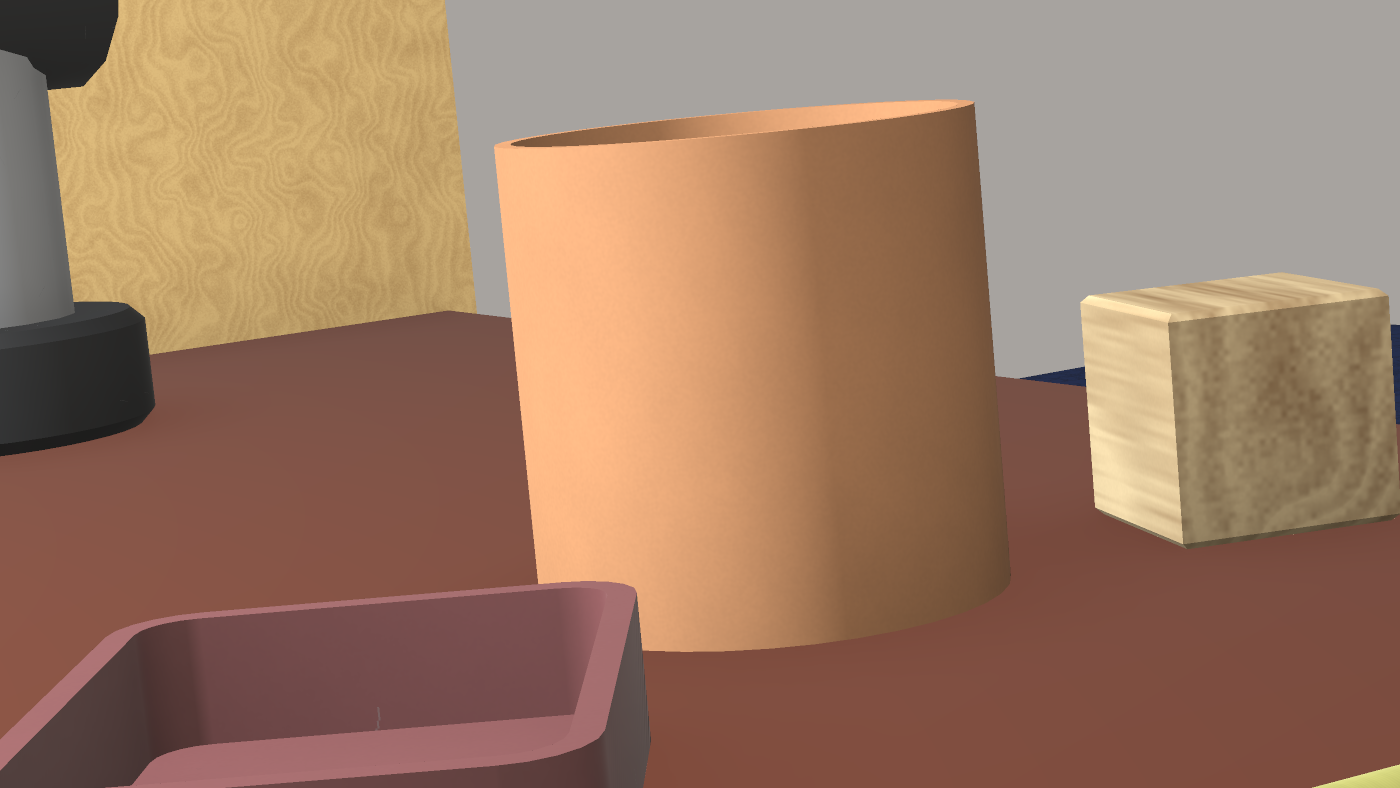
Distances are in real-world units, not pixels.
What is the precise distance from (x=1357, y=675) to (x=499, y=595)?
133mm

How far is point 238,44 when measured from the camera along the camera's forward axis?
3.434ft

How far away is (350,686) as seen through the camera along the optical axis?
0.442 metres

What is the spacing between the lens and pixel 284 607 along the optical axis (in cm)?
44.4

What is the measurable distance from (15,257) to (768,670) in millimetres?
419

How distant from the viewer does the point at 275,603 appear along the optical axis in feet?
1.852

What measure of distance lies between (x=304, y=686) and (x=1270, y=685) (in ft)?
0.492

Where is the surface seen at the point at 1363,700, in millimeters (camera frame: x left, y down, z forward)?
(-99, 46, 420)

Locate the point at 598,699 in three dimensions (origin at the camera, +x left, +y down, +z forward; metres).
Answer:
(0.013, 0.040, 0.367)

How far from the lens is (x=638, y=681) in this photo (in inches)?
16.44

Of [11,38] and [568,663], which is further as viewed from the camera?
[11,38]

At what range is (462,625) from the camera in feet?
1.445

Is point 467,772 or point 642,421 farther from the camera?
point 642,421

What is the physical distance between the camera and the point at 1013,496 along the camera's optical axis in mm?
606

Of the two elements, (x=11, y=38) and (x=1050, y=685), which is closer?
(x=1050, y=685)

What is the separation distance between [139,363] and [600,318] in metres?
0.384

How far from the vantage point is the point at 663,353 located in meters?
0.483
